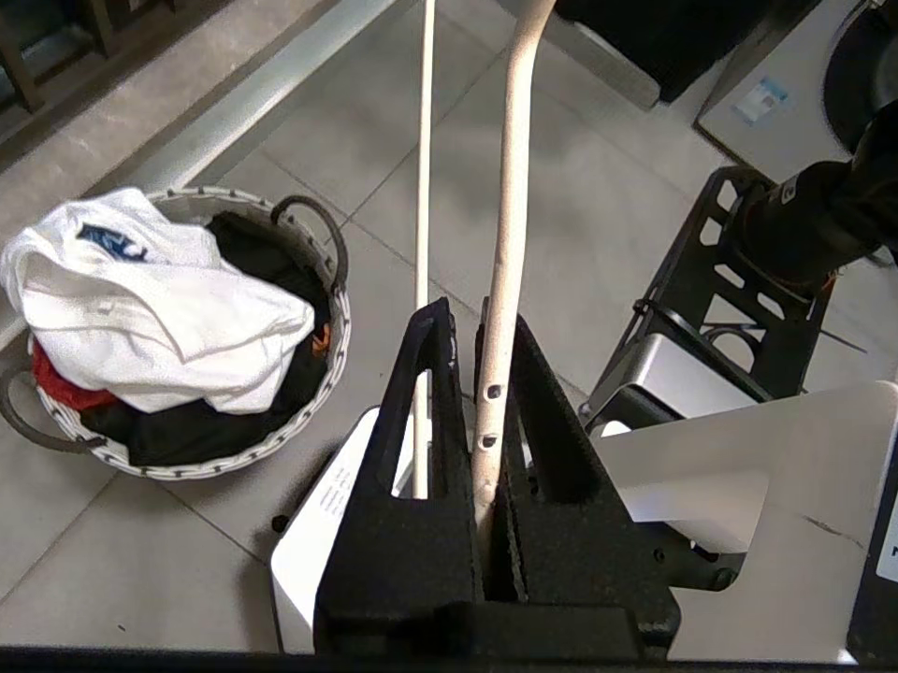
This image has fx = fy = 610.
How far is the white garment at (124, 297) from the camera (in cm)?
61.4
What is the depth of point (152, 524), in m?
0.94
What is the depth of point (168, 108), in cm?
86.1
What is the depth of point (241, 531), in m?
0.97
